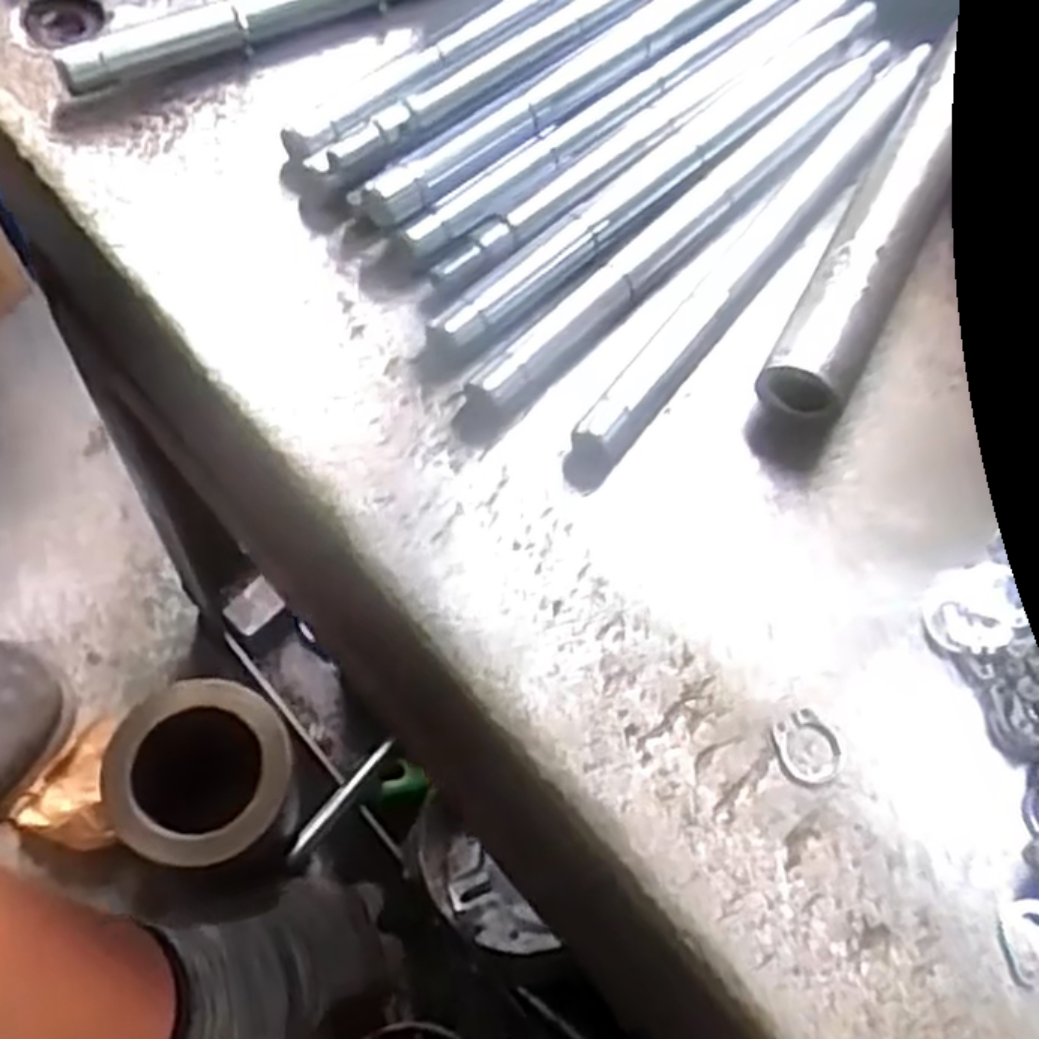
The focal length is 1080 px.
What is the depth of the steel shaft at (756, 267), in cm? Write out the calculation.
Edges: (928, 46), (587, 454)
True size ~ 13.3 cm
Size in pixels = sqrt((928 - 587)**2 + (454 - 46)**2) = 532 px
Depth = focal length * true size / size in pixels = 1080 * 13.3 / 532 = 27.0 cm
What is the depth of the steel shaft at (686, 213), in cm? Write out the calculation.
Edges: (486, 405), (880, 44)
True size ~ 13.4 cm
Size in pixels = sqrt((880 - 486)**2 + (405 - 44)**2) = 534 px
Depth = focal length * true size / size in pixels = 1080 * 13.4 / 534 = 27.1 cm
